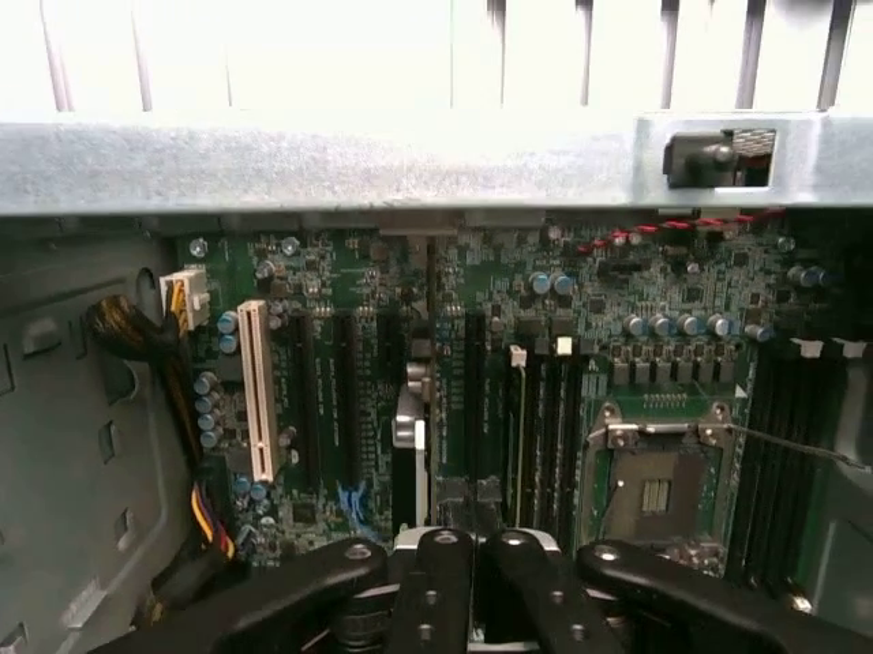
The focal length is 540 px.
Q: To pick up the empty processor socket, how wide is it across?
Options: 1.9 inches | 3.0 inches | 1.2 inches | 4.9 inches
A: 1.9 inches
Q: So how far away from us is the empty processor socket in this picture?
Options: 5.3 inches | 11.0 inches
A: 11.0 inches
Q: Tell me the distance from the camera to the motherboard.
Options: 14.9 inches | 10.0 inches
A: 10.0 inches
